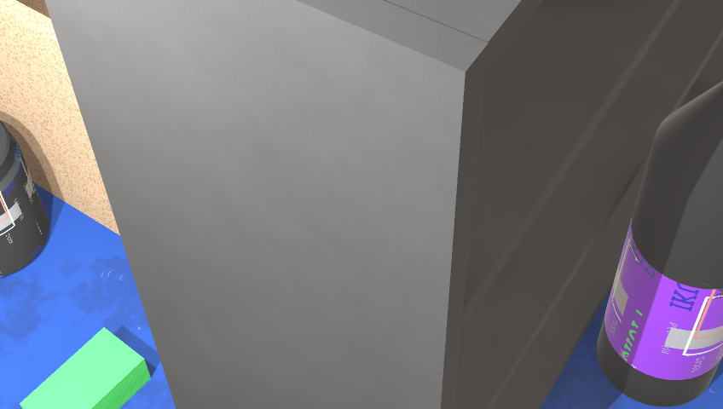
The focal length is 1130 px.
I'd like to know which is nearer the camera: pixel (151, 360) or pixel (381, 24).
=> Closer: pixel (381, 24)
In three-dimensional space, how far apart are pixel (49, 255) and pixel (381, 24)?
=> Roughly 0.620 metres.
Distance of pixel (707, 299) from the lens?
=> I'd say 0.708 metres.
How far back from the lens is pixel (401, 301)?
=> Pixel (401, 301) sits about 0.474 metres away.
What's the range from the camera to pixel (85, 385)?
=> The camera is 0.809 metres from pixel (85, 385).
